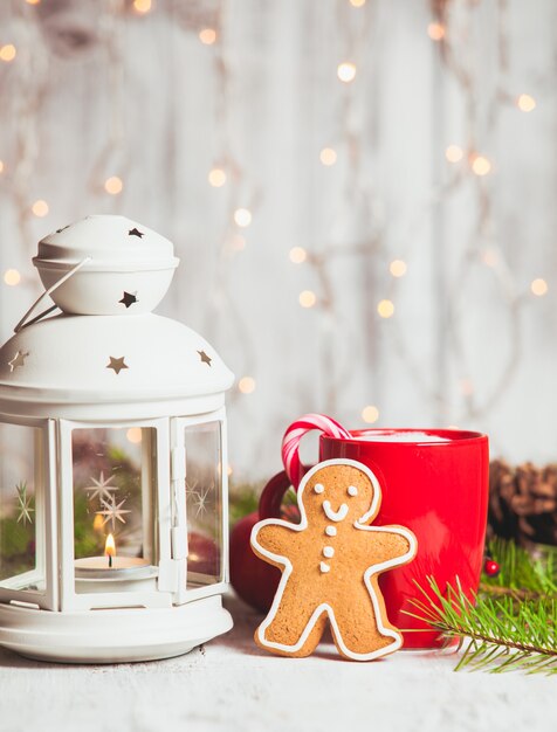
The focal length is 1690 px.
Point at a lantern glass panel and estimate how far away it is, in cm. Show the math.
Location: (204, 504)
Edges: (203, 585), (204, 423)
Size in pixels = √((204 - 203)² + (585 - 423)²) = 162 px
True size ≈ 7.8 cm
Depth = focal length · true size / size in pixels = 1690 · 7.8 / 162 = 81.4 cm
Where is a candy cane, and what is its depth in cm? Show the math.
Location: (297, 436)
Edges: (284, 469), (328, 416)
Size in pixels = √((328 - 284)² + (469 - 416)²) = 69 px
True size ≈ 3.4 cm
Depth = focal length · true size / size in pixels = 1690 · 3.4 / 69 = 83.3 cm
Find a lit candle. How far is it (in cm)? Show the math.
Location: (112, 566)
Edges: (74, 565), (153, 567)
Size in pixels = √((153 - 74)² + (567 - 565)²) = 79 px
True size ≈ 3.8 cm
Depth = focal length · true size / size in pixels = 1690 · 3.8 / 79 = 81.3 cm
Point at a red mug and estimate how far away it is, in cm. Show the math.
Location: (427, 509)
Edges: (413, 429), (441, 644)
Size in pixels = √((441 - 413)² + (644 - 429)²) = 217 px
True size ≈ 10.3 cm
Depth = focal length · true size / size in pixels = 1690 · 10.3 / 217 = 80.2 cm
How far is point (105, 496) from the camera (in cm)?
79.0
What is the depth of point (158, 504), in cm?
78.9
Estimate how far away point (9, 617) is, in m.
0.79
